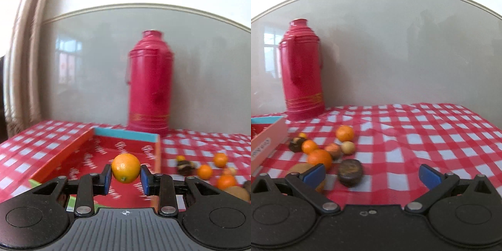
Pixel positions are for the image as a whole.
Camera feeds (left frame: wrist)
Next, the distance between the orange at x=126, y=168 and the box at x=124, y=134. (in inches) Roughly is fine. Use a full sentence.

From the orange at x=126, y=168 to the box at x=124, y=134 it is 9 inches.

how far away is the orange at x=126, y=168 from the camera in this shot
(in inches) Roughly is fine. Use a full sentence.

The camera's distance to the orange at x=126, y=168 comes out to 5 inches.

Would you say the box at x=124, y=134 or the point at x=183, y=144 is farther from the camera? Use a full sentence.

Looking at the box at x=124, y=134 and the point at x=183, y=144, the one further back is the point at x=183, y=144.

